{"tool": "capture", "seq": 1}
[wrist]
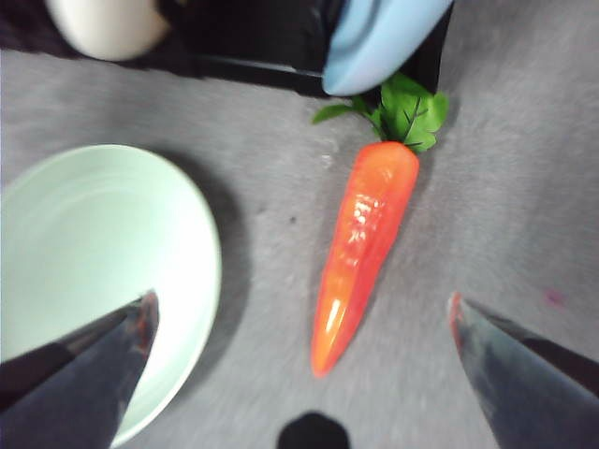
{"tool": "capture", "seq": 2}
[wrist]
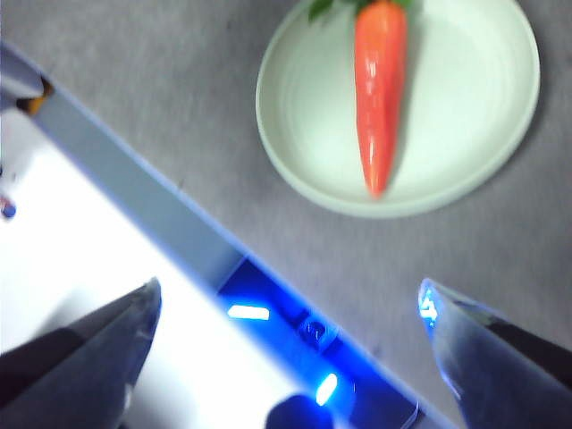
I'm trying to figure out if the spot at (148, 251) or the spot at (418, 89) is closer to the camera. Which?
spot at (418, 89)
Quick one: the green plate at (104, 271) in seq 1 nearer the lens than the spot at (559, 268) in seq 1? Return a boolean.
False
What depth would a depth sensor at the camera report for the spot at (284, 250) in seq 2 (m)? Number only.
0.317
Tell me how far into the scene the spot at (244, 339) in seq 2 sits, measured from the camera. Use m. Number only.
0.319
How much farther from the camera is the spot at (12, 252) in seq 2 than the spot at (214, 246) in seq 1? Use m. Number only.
0.142
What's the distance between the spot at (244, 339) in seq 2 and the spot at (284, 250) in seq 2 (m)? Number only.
0.077
